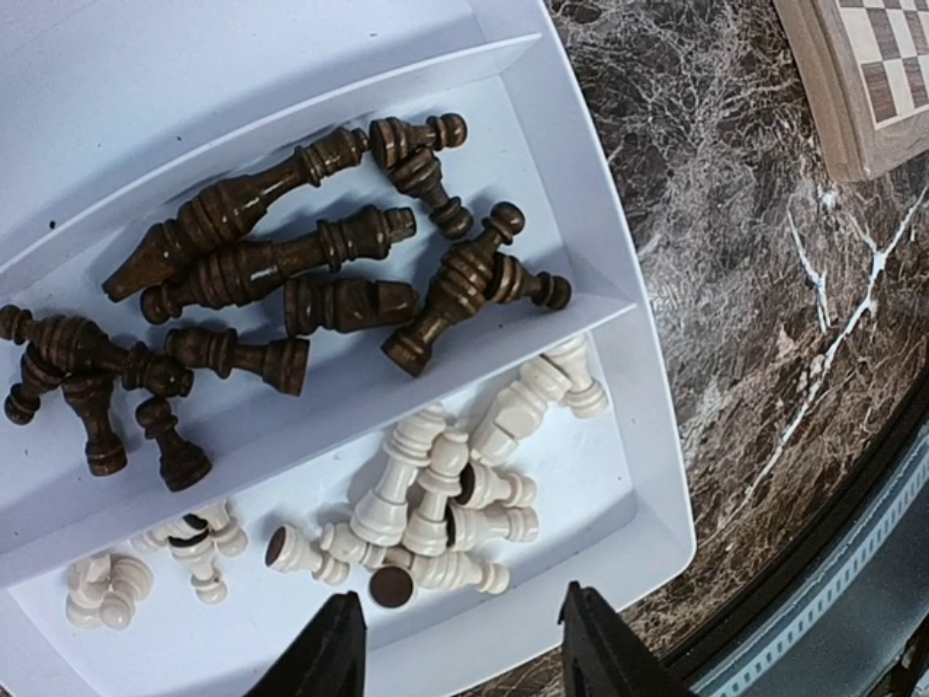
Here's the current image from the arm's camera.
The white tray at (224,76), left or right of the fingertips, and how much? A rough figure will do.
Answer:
Left by 7 centimetres
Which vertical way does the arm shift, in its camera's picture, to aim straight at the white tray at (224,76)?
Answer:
Up
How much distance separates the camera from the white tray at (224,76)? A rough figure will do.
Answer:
12 centimetres
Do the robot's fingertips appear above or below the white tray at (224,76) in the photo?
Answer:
Below
